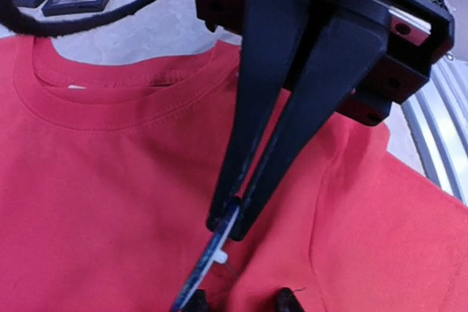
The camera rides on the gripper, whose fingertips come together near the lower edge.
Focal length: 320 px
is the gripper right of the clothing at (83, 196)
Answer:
Yes
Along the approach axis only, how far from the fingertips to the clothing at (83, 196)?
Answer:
7.0 centimetres
